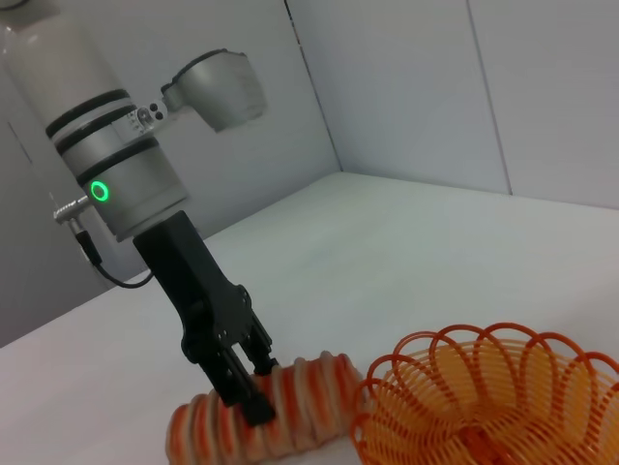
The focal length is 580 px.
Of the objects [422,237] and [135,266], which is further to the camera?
[135,266]

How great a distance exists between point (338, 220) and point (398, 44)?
24.6 cm

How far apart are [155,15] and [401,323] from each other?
0.684m

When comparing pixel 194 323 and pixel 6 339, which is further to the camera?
pixel 6 339

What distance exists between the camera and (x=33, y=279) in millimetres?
1152

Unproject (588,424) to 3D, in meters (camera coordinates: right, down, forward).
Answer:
(0.153, 0.107, 0.332)

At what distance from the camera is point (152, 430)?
1.646 ft

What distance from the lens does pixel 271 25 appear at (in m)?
1.013

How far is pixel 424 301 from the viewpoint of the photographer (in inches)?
20.99

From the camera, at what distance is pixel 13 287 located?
113.8cm

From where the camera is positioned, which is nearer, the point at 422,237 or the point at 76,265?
the point at 422,237

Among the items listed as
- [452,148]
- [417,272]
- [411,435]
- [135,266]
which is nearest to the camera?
[411,435]

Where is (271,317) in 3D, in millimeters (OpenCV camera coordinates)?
(-47, 88, 616)

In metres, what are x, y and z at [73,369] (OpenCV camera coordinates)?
(-0.275, 0.154, 0.673)

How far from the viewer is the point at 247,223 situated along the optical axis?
37.78 inches

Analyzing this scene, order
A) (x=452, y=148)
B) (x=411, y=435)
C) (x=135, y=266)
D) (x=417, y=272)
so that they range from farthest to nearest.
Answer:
(x=135, y=266)
(x=452, y=148)
(x=417, y=272)
(x=411, y=435)

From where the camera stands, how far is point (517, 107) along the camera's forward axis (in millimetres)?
623

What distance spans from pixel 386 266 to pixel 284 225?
0.288 metres

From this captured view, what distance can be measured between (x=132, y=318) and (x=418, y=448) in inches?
19.28

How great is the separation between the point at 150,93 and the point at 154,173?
64.4 cm

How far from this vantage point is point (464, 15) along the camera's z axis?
0.631m

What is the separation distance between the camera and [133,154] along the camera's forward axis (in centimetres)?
35.7

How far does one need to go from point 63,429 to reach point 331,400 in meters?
0.299
